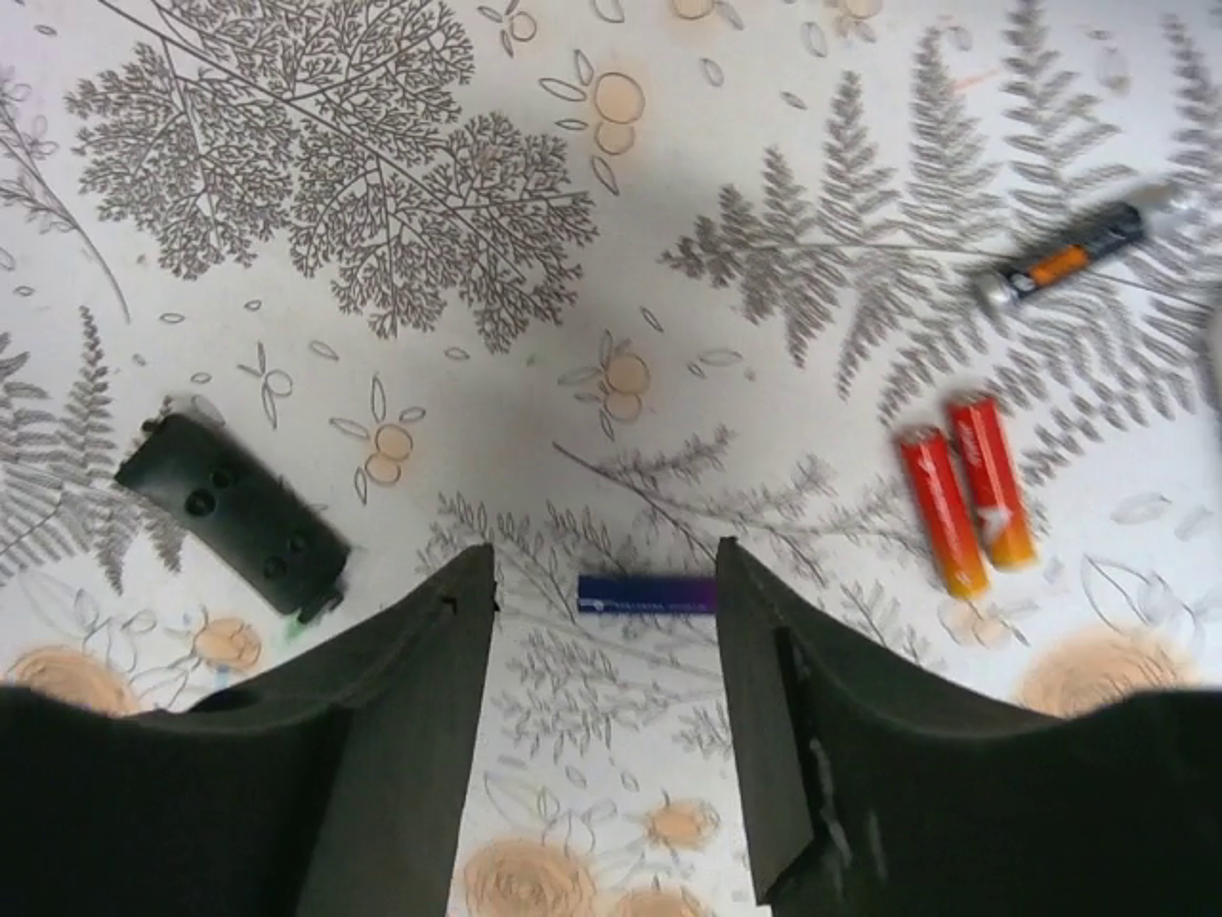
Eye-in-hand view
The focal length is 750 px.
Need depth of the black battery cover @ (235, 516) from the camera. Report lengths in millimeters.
approx. 193 mm
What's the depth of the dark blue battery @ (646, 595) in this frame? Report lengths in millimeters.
approx. 190 mm
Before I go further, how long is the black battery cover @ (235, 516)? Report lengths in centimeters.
approx. 6.1 cm
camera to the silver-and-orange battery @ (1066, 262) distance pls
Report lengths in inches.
approx. 6.1 in
